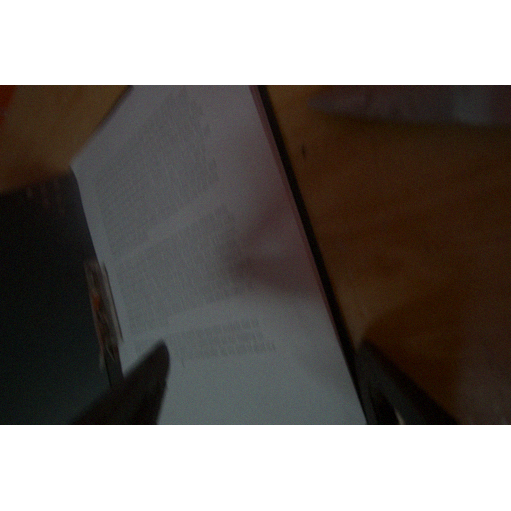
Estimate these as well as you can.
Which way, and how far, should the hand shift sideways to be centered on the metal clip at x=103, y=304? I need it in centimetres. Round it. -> left by 16 centimetres
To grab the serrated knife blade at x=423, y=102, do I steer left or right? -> right
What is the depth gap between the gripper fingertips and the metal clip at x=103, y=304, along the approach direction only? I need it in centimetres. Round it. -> approx. 10 centimetres
